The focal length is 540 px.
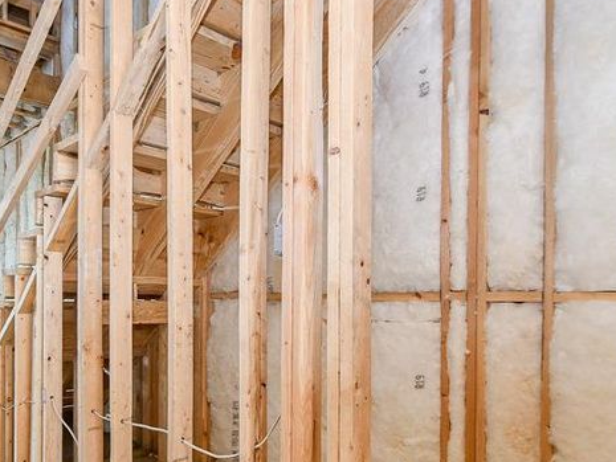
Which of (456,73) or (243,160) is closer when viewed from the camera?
(243,160)

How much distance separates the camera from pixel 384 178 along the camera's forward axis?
10.1ft

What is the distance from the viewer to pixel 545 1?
8.70 feet

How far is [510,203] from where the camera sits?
8.72 feet

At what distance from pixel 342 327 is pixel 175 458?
1096mm

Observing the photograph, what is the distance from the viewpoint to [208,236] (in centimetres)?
385

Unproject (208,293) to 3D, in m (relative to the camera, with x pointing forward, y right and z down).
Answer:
(3.98, -0.76, 0.48)

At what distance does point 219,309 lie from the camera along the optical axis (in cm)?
396

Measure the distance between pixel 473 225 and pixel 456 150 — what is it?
0.39 meters

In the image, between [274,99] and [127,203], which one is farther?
[274,99]

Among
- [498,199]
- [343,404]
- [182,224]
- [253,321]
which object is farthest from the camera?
[498,199]

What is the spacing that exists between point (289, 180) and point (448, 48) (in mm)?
1568

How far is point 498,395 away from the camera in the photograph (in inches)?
102

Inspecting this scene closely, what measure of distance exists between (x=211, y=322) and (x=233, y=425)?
792 mm

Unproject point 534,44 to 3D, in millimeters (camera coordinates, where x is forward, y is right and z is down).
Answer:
(2666, 1004, -823)

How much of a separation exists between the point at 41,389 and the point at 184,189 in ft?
5.69

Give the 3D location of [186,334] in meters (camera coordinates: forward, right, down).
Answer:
(2.21, -0.52, 0.44)

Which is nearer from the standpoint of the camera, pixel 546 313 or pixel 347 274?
pixel 347 274

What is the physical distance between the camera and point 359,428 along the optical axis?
60.0 inches

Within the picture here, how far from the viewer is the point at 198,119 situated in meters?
3.04

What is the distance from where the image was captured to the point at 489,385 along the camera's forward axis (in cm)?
261

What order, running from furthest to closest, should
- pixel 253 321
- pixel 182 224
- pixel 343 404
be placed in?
1. pixel 182 224
2. pixel 253 321
3. pixel 343 404

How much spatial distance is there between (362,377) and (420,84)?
1919mm
